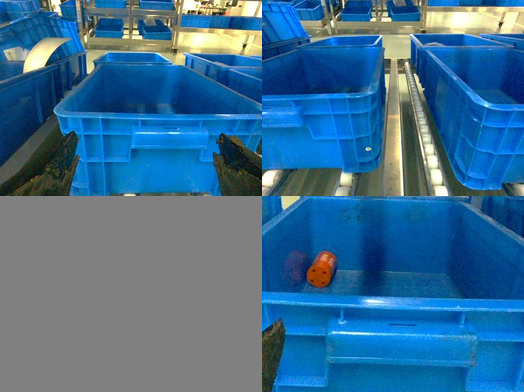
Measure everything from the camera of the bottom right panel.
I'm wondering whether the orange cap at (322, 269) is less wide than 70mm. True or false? true
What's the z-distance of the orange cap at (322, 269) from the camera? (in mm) 550mm
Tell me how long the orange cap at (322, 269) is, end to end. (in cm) 7.6cm
